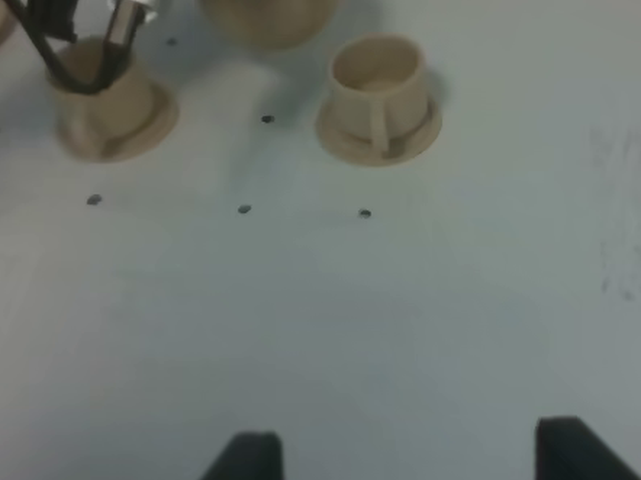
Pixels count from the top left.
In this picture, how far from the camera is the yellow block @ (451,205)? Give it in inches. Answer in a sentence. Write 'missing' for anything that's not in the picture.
missing
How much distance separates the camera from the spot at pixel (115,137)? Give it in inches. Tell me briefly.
About 21.0 inches.
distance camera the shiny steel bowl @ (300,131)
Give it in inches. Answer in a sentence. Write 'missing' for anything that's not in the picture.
missing
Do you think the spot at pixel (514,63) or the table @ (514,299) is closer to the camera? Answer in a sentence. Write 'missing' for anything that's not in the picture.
The table @ (514,299) is nearer the lens.
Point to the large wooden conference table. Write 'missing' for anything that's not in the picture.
missing
